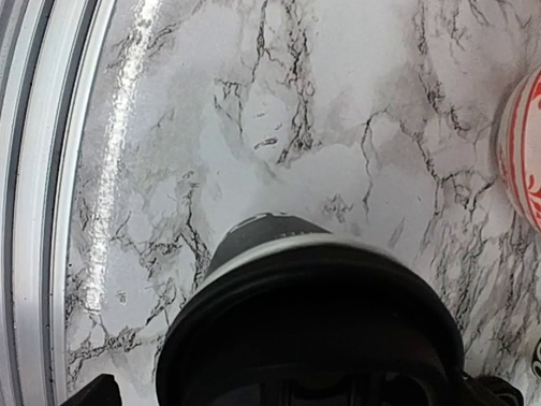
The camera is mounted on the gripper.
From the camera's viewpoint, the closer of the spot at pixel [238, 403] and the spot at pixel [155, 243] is the spot at pixel [238, 403].
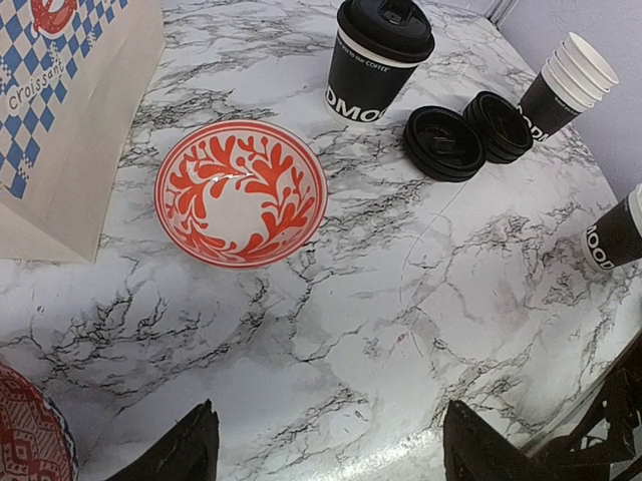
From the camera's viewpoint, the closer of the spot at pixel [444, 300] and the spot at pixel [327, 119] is the spot at pixel [444, 300].
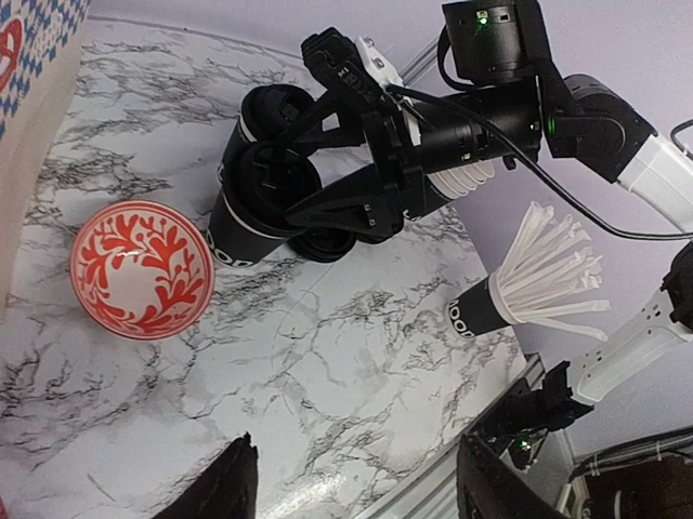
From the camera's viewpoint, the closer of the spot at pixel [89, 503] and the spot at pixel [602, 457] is the spot at pixel [89, 503].
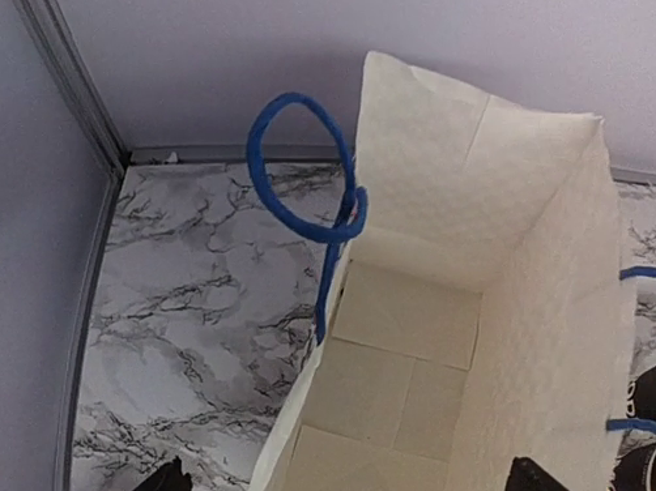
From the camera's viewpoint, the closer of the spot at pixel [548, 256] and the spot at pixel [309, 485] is the spot at pixel [548, 256].
